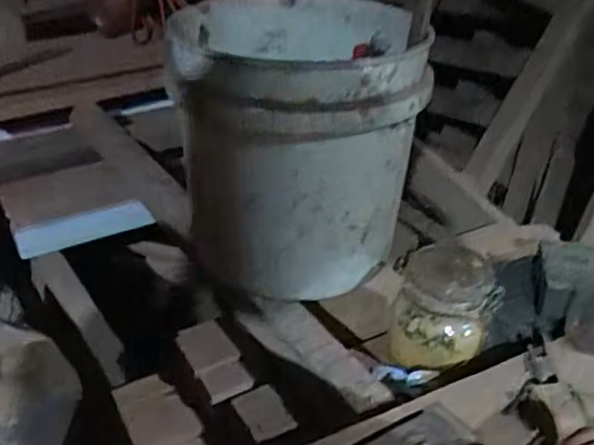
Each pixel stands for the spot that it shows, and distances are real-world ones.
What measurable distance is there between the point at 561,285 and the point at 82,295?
776 mm

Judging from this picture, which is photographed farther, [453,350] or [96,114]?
[96,114]

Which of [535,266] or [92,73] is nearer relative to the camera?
[535,266]

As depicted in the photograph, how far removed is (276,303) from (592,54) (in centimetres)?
76.1

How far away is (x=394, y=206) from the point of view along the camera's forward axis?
0.708 m

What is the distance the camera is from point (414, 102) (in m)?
0.623

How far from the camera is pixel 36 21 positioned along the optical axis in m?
1.342

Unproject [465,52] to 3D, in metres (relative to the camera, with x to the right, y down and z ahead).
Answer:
(0.362, -0.365, 1.356)

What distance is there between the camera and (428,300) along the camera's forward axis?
65.9cm

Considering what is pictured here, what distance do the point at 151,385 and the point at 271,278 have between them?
0.216 metres

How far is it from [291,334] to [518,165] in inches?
24.46

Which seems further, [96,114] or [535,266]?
[96,114]

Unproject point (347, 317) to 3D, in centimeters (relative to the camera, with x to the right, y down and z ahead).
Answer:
(7.0, 13.1, 86.9)

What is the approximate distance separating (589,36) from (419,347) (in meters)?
0.644

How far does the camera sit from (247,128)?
24.34 inches

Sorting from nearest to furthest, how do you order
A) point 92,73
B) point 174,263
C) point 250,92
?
point 250,92 → point 92,73 → point 174,263

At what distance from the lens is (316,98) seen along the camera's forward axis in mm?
598

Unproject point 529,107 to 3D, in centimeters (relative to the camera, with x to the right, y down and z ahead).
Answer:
(37.5, -18.6, 102.1)

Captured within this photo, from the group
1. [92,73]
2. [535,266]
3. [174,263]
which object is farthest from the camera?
[174,263]

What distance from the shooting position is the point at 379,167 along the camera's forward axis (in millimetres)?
656

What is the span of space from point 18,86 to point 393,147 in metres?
0.882

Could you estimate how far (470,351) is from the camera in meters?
0.675

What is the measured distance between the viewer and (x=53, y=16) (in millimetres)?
1419
